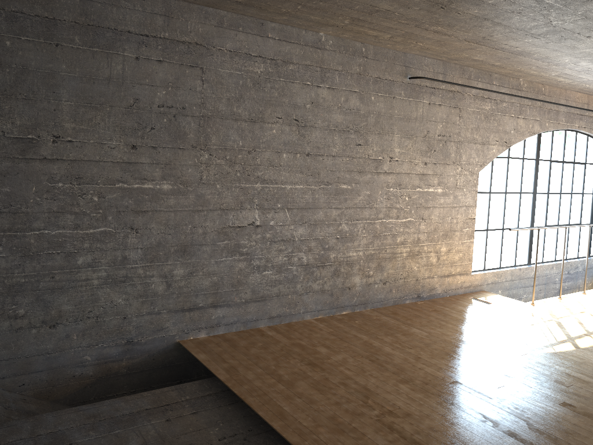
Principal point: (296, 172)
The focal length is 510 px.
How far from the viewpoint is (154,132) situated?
365 cm

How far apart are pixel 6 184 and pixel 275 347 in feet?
7.11

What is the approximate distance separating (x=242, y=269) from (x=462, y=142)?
9.50 ft

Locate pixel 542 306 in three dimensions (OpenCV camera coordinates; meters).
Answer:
(2.61, 1.42, 5.43)

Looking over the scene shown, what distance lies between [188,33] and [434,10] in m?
1.76

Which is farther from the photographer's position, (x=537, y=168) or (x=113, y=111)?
(x=537, y=168)

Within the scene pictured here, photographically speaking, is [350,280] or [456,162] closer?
[350,280]

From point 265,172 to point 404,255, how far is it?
188 centimetres

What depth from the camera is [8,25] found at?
310 centimetres

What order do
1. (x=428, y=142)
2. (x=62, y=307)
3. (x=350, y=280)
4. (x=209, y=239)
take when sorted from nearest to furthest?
(x=62, y=307) → (x=209, y=239) → (x=350, y=280) → (x=428, y=142)

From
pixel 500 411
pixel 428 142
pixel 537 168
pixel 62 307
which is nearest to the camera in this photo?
pixel 500 411

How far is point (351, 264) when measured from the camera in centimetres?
479

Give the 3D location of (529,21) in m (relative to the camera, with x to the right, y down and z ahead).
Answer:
(1.67, -1.09, 3.68)

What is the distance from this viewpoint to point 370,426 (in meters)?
2.81

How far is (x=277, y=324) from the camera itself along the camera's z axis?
436 centimetres

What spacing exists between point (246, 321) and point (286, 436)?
159 centimetres

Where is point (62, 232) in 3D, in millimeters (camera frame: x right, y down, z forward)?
(-1533, 388, 3353)

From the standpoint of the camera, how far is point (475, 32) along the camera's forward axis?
4065 millimetres

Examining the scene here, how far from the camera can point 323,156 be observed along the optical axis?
4522 mm

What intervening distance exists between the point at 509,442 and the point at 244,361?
1719mm

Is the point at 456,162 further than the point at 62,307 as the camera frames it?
Yes

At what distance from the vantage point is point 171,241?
378 centimetres

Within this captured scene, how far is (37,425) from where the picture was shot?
108 inches
